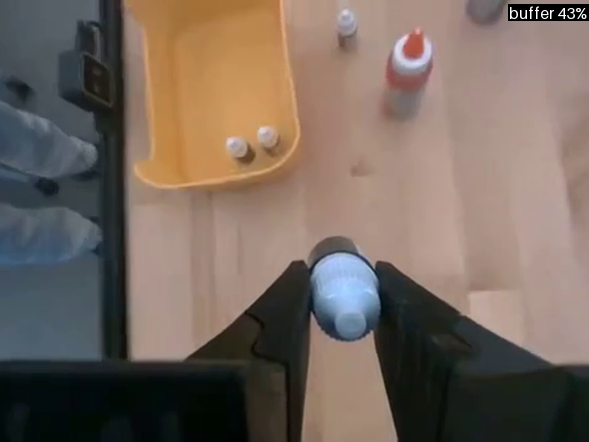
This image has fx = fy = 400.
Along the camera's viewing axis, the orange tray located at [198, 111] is 41.2 cm out.
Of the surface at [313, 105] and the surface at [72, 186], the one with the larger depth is the surface at [72, 186].
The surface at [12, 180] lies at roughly 129.5 cm from the camera.
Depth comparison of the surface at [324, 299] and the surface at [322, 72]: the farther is the surface at [322, 72].
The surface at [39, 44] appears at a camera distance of 135.6 cm.
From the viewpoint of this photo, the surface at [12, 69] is 136.1 cm away.
